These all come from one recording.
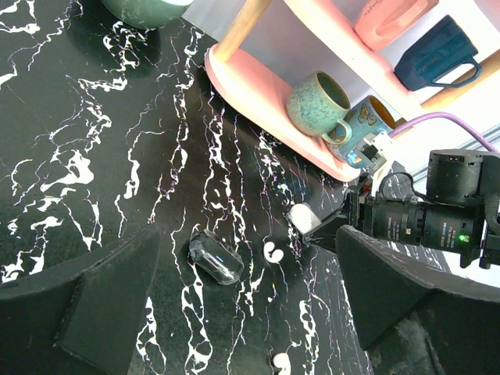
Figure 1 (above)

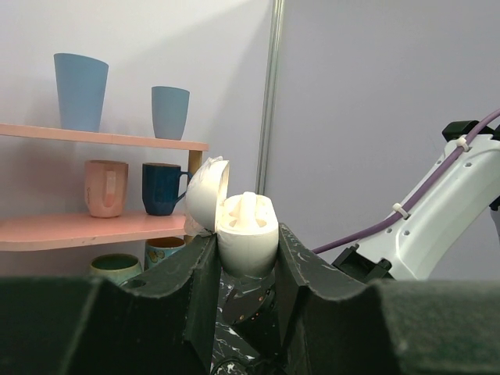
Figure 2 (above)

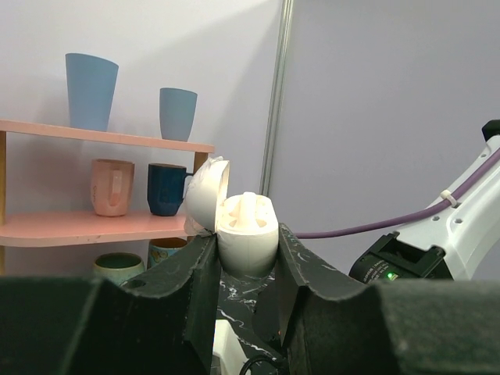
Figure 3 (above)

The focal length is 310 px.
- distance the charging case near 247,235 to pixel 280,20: 1105 millimetres
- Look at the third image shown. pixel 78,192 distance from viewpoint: 668 millimetres
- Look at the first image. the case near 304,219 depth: 458 millimetres
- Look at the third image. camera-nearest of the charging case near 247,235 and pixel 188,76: the charging case near 247,235
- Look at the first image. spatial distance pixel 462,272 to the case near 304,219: 613 millimetres
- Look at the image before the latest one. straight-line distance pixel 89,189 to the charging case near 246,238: 571 millimetres
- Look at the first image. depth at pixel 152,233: 137 millimetres
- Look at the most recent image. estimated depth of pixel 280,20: 1033 millimetres
